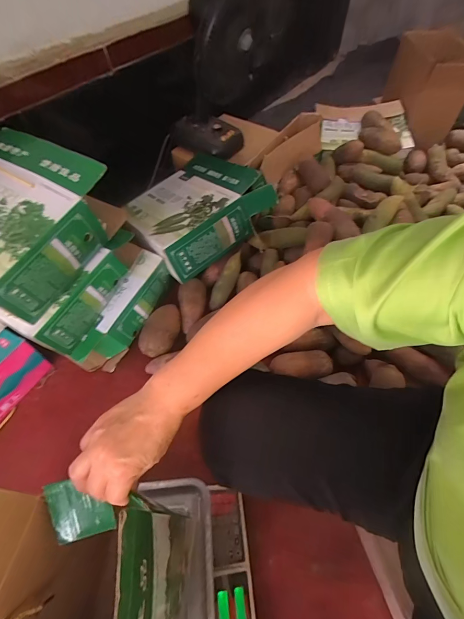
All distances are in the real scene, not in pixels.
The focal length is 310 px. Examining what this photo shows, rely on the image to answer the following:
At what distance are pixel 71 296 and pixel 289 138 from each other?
0.88 meters

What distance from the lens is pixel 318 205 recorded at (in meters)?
0.88

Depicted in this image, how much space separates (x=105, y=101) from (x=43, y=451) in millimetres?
1259

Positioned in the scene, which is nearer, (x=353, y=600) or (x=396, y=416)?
(x=396, y=416)

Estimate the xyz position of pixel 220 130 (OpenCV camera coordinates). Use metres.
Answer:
(-0.042, -0.639, 1.095)

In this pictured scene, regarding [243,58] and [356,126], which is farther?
[356,126]

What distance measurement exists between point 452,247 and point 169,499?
0.58 m

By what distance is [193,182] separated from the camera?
38.52 inches

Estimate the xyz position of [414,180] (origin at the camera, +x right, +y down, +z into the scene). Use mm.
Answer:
(722, -509, 1211)

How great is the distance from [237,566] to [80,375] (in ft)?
1.89

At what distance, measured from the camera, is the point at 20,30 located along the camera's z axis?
4.077 ft

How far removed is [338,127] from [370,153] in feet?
0.73

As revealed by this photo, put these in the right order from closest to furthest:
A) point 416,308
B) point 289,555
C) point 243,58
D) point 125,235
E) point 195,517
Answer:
point 416,308, point 195,517, point 289,555, point 125,235, point 243,58

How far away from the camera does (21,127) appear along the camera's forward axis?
0.80m

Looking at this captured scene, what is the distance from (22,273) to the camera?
59.0cm

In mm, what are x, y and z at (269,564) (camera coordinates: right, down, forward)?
(73, 491, 590)

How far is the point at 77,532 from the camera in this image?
1.129 feet

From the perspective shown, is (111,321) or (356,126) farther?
(356,126)

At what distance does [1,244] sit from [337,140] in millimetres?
1204

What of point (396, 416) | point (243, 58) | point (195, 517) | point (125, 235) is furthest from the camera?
point (243, 58)

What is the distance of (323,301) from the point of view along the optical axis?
0.27 meters

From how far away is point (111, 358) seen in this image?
32.11 inches

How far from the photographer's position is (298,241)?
873 millimetres
